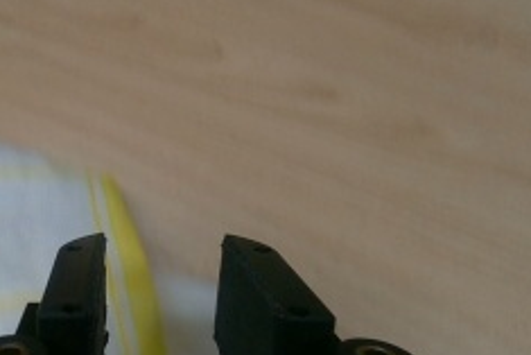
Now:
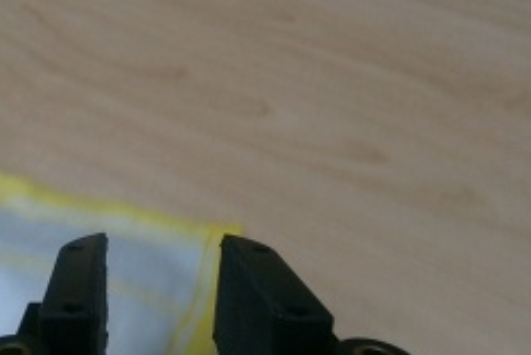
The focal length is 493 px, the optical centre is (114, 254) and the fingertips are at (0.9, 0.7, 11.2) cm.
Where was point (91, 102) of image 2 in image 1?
[46, 54]
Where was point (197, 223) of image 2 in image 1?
[148, 167]
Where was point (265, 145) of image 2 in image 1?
[218, 88]
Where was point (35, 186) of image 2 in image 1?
out of view
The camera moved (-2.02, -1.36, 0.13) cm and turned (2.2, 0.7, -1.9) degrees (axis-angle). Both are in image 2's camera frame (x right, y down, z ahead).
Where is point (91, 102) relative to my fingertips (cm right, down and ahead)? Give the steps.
Same point in image 1: (46, 54)
Lens distortion: small
Corrected for the turn = (46, 54) rotated by (-2.2, -0.7, 1.9) degrees = (47, 73)
Shift in x = 47 - 91 = -44 px
Pixels from centre = 47 - 114 = -67 px
Depth = (focal length * move right - pixels from centre * move ahead) / shift = (493 * (-2.02) - (-67) * 0.13) / (-44) = (-995.86 - (-8.71)) / (-44) = -987.15 / (-44) = 22.4 cm
Right of the camera = (x - centre x) * depth / focal length = (91 - 114) * 22.4 / 493 = -1.0 cm
Down from the camera = (y - centre y) * depth / focal length = (102 - 254) * 22.4 / 493 = -6.9 cm
Offset = (right, down, depth) - fingertips = (-1.0, -6.9, 22.4) - (0.9, 0.7, 11.2) = (-1.9, -7.6, 11.2) cm
Between the fingers? no
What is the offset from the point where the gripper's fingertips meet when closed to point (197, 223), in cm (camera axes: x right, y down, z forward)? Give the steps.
Same point in image 1: (148, 167)
Lens distortion: small
Corrected for the turn = (148, 167) rotated by (-2.2, -0.7, 1.9) degrees = (144, 188)
Shift in x = 144 - 197 = -53 px
Pixels from centre = 144 - 114 = 30 px
Depth = (focal length * move right - pixels from centre * move ahead) / shift = (493 * (-2.02) - 30 * 0.13) / (-53) = (-995.86 - 3.9) / (-53) = -999.76 / (-53) = 18.9 cm
Right of the camera = (x - centre x) * depth / focal length = (197 - 114) * 18.9 / 493 = 3.2 cm
Down from the camera = (y - centre y) * depth / focal length = (223 - 254) * 18.9 / 493 = -1.2 cm
Offset = (right, down, depth) - fingertips = (3.2, -1.2, 18.9) - (0.9, 0.7, 11.2) = (2.3, -1.9, 7.7) cm
Between the fingers? no
